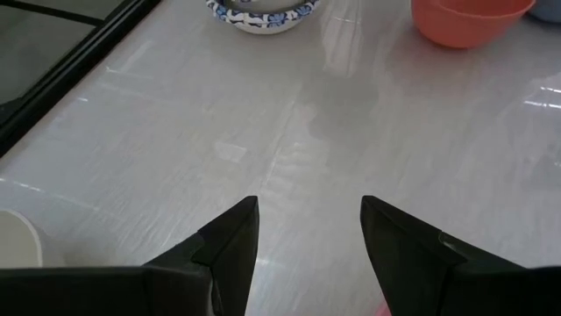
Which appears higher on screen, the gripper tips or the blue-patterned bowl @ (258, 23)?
the blue-patterned bowl @ (258, 23)

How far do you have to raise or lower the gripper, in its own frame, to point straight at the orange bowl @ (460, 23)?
10.1 cm up

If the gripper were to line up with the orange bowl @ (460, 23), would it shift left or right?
right

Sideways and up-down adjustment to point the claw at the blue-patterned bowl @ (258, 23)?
5.0 cm to the left and 10.5 cm up

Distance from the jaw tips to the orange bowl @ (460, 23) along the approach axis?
32.9 cm

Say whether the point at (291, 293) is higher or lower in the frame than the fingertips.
lower

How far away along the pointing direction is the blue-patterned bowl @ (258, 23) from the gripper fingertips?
37.4 cm

